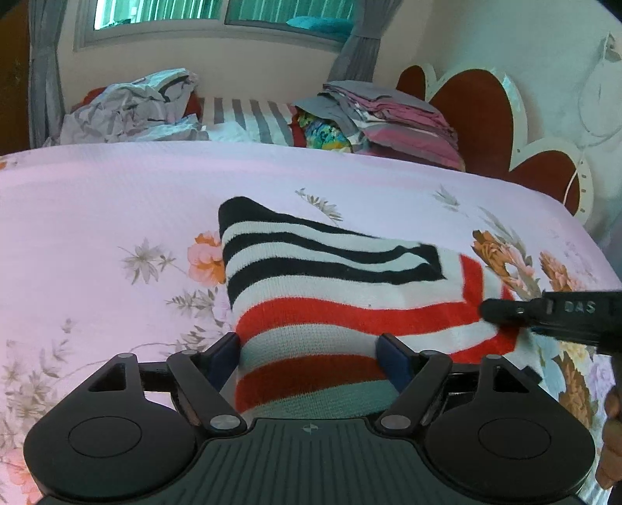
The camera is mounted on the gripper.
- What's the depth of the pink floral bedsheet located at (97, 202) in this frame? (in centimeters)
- 24.4 centimeters.
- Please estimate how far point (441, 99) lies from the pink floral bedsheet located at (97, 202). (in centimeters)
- 155.2 centimeters.
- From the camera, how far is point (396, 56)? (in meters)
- 1.407 meters.
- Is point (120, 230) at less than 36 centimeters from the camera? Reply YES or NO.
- YES.
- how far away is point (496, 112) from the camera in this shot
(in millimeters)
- 939 millimeters.
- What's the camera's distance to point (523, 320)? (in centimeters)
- 18.2 centimeters.
